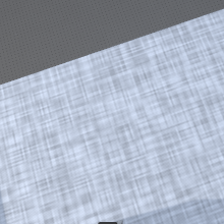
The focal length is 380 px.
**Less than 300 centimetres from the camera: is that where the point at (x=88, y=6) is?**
Yes

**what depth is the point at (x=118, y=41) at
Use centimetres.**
Around 127.3 centimetres.

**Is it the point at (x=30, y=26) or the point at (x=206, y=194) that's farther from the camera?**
The point at (x=30, y=26) is further.

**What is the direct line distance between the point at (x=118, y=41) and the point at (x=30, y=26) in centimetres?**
Approximately 30.7 centimetres.

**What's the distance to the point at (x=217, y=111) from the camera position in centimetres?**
About 43.4 centimetres from the camera.

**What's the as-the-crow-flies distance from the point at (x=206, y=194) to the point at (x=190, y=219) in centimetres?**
Roughly 3.2 centimetres.

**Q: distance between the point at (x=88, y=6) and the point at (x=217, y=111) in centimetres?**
approx 100.2 centimetres

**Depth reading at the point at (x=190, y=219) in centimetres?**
It's about 39.5 centimetres away.

